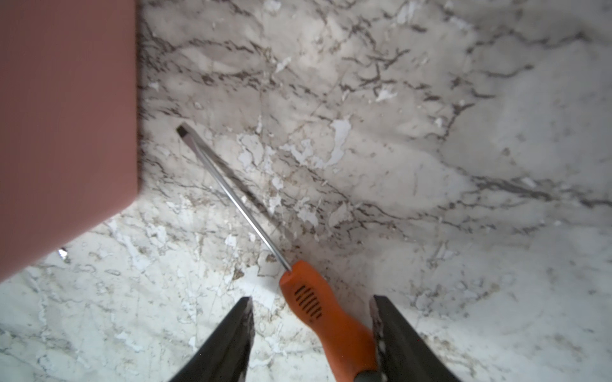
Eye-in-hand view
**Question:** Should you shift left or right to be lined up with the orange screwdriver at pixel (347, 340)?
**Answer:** Right for the orange screwdriver at pixel (347, 340).

